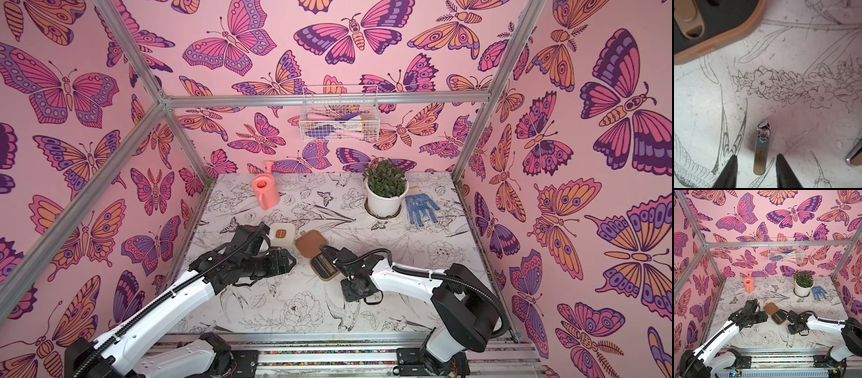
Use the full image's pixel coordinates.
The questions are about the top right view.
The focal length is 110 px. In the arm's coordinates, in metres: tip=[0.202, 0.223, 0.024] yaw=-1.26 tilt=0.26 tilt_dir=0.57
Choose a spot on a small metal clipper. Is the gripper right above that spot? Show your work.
Small metal clipper: pixel (761, 148)
Going straight down, the gripper lands at: (758, 152)
Error right in the image ~ 0.002 m
Error up in the image ~ 0.004 m
Image right, in the arm's axes = (cos(yaw), sin(yaw)) = (cos(-1.26), sin(-1.26)) = (0.306, -0.952)
Image up, in the arm's axes = (-sin(yaw), cos(yaw)) = (0.952, 0.306)
Move = error right * image right + error up * image up = 0.002 * (0.306, -0.952) + 0.004 * (0.952, 0.306) = (0.004, -0.001) m
Target = tip + move = (0.202, 0.223) + (0.004, -0.001) = (0.206, 0.222) m
Distance to move = sqrt(0.004**2 + (-0.001)**2) = 0.004 m
Lined up (within 0.02 m)? 0.004 < 0.02, so yes
